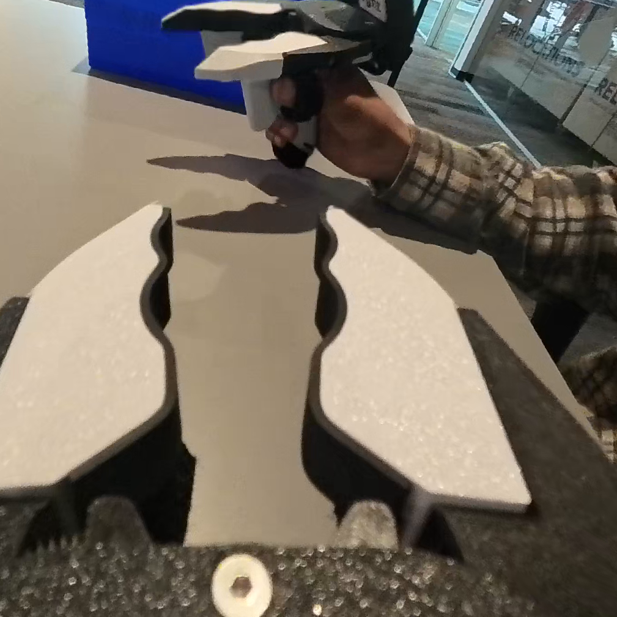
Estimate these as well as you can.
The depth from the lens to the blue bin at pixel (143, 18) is 44.8 cm.
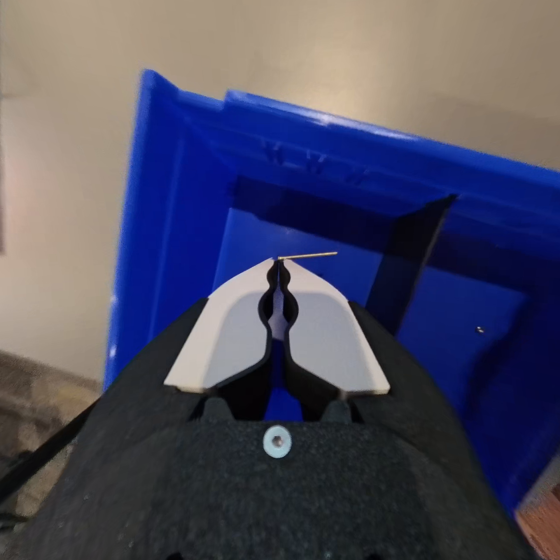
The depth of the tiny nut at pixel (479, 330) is 19.9 cm.
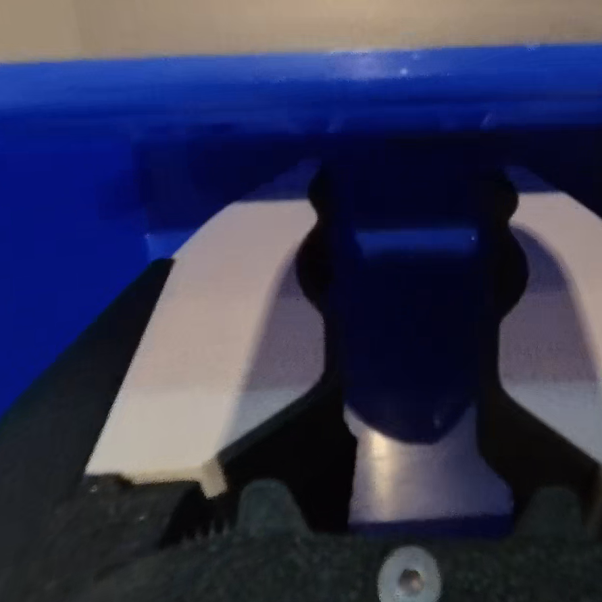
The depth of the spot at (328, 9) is 14.0 cm.
